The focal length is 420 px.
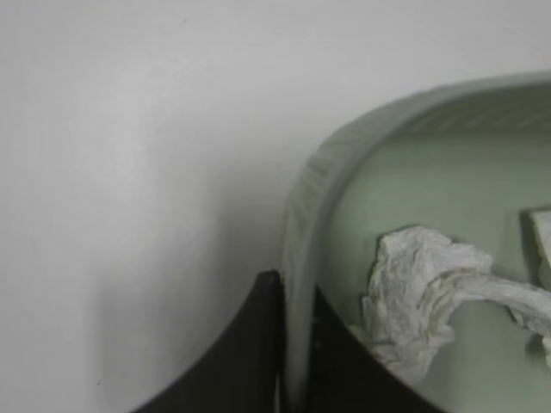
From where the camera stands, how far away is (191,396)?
0.065 metres

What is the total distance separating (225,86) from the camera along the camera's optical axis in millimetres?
168

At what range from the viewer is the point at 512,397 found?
174 millimetres

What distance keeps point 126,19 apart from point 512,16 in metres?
0.161

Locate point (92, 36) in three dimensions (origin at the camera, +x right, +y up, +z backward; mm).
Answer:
(-68, 58, -159)

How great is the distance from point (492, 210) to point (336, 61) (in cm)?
8.6

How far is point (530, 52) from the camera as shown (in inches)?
7.36

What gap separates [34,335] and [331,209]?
0.406 feet

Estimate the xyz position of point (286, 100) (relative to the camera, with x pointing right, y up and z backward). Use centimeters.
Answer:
(0.4, 3.8, -17.2)

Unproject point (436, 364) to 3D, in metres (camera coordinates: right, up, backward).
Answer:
(0.063, -0.067, -0.167)

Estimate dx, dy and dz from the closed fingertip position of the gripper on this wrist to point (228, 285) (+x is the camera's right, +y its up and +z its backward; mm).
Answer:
(-22, -3, -55)

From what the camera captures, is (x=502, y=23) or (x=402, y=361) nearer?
(x=402, y=361)

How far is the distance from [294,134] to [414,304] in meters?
0.080

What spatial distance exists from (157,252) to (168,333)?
0.111 feet

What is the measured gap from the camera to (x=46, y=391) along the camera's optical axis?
0.167 meters

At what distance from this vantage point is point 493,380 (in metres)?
0.172

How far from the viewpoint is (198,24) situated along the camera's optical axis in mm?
165

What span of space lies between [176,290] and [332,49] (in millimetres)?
117

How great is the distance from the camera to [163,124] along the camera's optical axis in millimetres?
165

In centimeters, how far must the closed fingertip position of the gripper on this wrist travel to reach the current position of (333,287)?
4.4

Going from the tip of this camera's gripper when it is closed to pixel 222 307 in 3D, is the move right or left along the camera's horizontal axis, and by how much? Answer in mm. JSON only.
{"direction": "left", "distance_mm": 25}

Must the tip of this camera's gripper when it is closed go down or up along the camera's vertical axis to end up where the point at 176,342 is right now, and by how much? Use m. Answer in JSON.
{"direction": "down", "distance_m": 0.026}

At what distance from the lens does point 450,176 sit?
0.164 m
